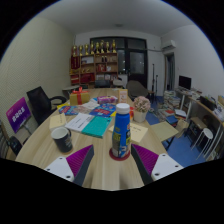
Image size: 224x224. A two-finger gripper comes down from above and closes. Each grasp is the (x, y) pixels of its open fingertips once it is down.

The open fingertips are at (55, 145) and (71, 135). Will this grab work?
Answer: Yes

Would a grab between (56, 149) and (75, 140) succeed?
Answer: No

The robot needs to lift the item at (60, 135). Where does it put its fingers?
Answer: [[52, 141], [70, 134]]

